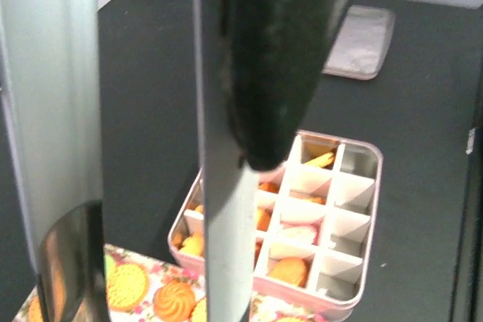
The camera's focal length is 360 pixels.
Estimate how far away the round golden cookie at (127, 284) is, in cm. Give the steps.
True size ≈ 4.6 cm
Edges: (127, 264), (127, 310)
Size in the image = 310 - 264 = 46 px
Depth = focal length * true size / size in the image = 360 * 4.6 / 46 = 36.0 cm
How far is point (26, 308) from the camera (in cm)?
35.5
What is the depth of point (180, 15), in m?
0.700
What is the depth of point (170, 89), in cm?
56.5
